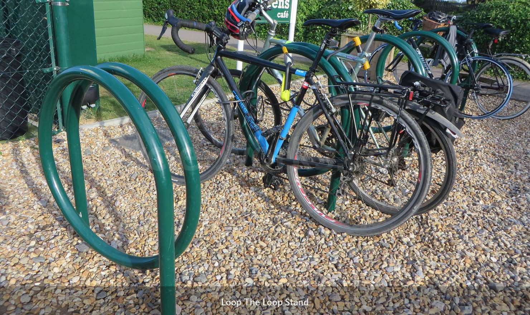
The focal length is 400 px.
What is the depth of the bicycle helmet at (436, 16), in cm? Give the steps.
Edge pixels: (427, 13), (446, 19)
True span ~ 31.6 cm
Span in pixels = sqrt((446 - 427)**2 + (19 - 13)**2) = 20 px
Distance = focal length * true span / span in pixels = 400 * 31.6 / 20 = 632.0 cm
